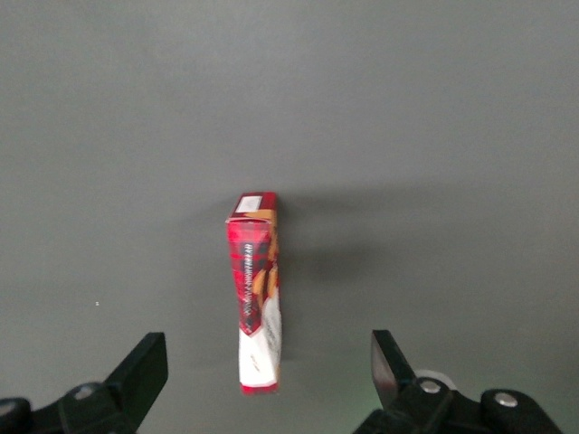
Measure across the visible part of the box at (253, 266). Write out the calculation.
True span: about 22.4 cm
Edges: (250, 194), (259, 392)
Span in the image = sqrt((259 - 250)^2 + (392 - 194)^2) = 198 px
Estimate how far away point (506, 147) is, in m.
0.42
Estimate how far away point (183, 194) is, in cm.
42.6
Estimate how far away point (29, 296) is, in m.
0.47
